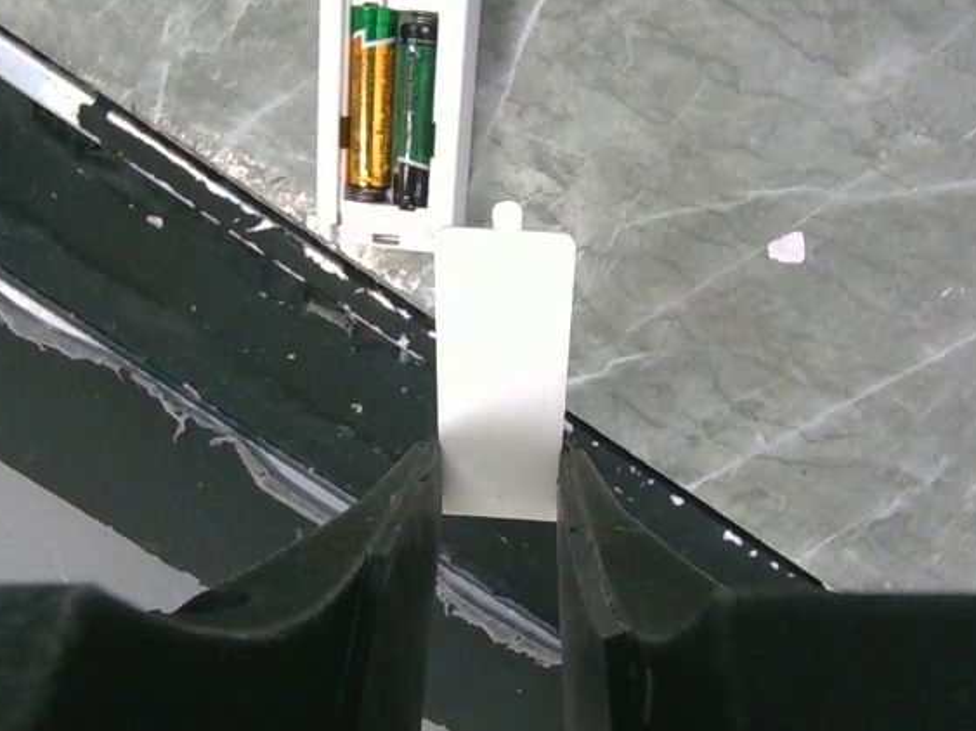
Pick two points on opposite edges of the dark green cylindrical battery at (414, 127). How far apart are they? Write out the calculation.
True size ≈ 4.5 cm
Edge pixels: (412, 208), (417, 13)
Size in pixels = sqrt((417 - 412)^2 + (208 - 13)^2) = 195 px
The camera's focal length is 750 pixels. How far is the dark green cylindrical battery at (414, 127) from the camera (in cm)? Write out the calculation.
Distance from the camera = focal length * true size / size in pixels = 750 * 4.5 / 195 = 17.3 cm
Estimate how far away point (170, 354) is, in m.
0.225
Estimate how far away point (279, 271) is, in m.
0.215
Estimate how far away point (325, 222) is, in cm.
18.9
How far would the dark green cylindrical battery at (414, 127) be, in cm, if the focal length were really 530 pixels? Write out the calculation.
Distance from the camera = focal length * true size / size in pixels = 530 * 4.5 / 195 = 12.2 cm
